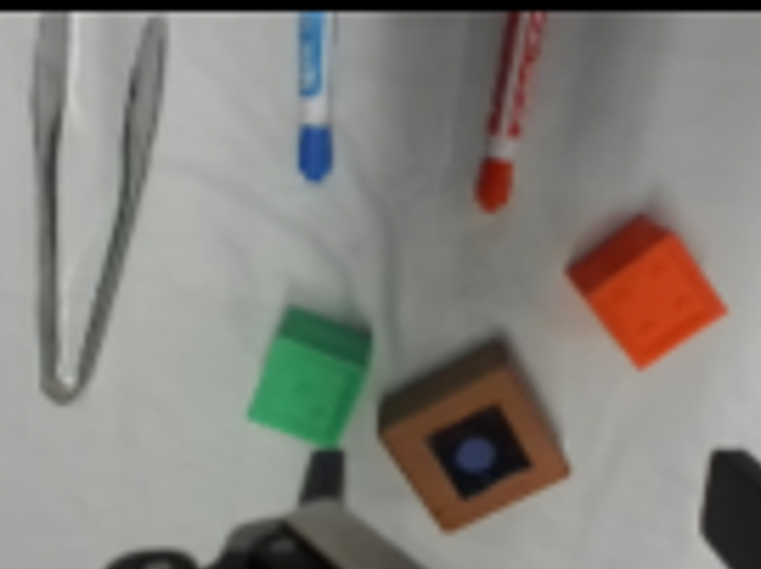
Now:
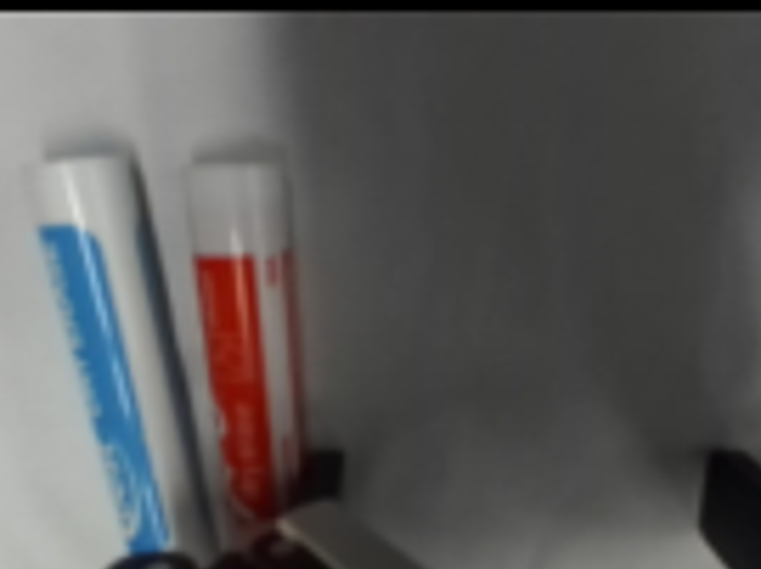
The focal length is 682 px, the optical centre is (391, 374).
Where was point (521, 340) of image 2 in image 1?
[466, 44]
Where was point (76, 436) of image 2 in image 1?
[283, 49]
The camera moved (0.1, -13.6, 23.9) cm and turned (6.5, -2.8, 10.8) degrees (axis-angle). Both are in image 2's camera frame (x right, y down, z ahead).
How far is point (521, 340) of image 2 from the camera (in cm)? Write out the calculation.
Same point in image 1: (466, 44)
Lens distortion: small
Without the rotation = (466, 44) rotated by (-6.5, 2.8, -10.8) degrees = (442, 123)
Shift in y = 123 - 340 = -217 px
Pixels from centre = 123 - 374 = -251 px
Depth = (focal length * move down - pixels from centre * move ahead) / shift = (682 * (-13.6) - (-251) * 23.9) / (-217) = (-9275.2 - (-5998.9)) / (-217) = -3276.3 / (-217) = 15.1 cm
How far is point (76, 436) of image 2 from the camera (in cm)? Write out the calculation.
Same point in image 1: (283, 49)
Lens distortion: small
Without the rotation = (283, 49) rotated by (-6.5, 2.8, -10.8) degrees = (272, 162)
Shift in y = 162 - 436 = -274 px
Pixels from centre = 162 - 374 = -212 px
Depth = (focal length * move down - pixels from centre * move ahead) / shift = (682 * (-13.6) - (-212) * 23.9) / (-274) = (-9275.2 - (-5066.8)) / (-274) = -4208.4 / (-274) = 15.4 cm
